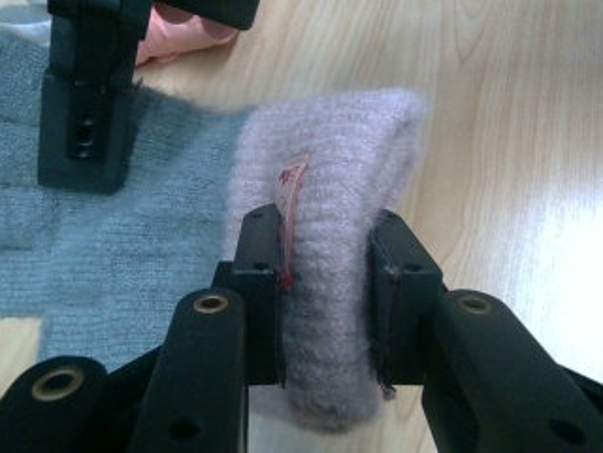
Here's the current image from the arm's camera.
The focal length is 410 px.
Say the depth of the point at [462, 46]. Give it in m. Answer in a sentence. Measured from the camera, the point at [462, 46] is 0.232 m away.
What is the distance between the camera and the grey glove @ [98, 227] (m)? Answer in a sentence. Along the camera's viewing axis, the grey glove @ [98, 227] is 0.135 m out.
Report the depth value at the point at [413, 418]. Give it in m. Answer in a sentence. In camera coordinates, the point at [413, 418] has a depth of 0.171 m.
which one is more distant the point at [434, 104] or the point at [121, 270]
Answer in a sentence. In this photo, of the point at [434, 104] and the point at [121, 270], the more distant one is the point at [434, 104].
